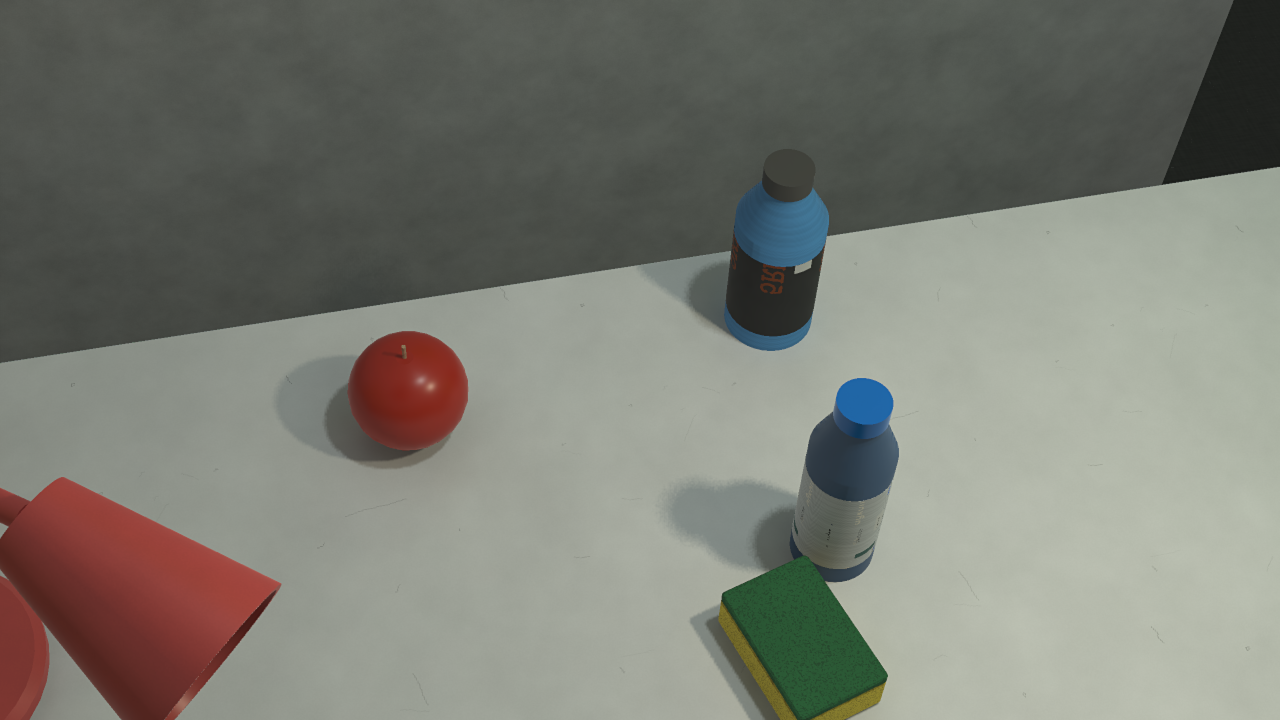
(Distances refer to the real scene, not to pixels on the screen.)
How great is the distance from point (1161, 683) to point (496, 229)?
831 millimetres

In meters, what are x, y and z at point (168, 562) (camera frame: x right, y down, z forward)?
(-0.174, 0.075, 0.670)

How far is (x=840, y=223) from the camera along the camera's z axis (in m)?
1.77

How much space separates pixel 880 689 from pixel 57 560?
479 mm

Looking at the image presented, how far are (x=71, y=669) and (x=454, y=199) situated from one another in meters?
0.71

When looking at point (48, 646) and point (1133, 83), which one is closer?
point (48, 646)

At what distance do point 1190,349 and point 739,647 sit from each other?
371 mm

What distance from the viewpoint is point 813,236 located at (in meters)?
1.07

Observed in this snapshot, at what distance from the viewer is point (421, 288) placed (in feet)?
5.58

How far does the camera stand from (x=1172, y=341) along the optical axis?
1.16 m

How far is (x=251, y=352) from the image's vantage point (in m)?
1.13

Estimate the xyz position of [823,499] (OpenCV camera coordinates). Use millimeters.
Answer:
(99, 76, 982)

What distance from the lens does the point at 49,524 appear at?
668 millimetres

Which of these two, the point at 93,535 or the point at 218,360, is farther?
the point at 218,360

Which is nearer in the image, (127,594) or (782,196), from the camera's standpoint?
(127,594)

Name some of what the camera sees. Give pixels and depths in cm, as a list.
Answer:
- sponge (801,644): 98.3 cm

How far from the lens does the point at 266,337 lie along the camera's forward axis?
1.14 meters

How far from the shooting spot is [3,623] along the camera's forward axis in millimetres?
987
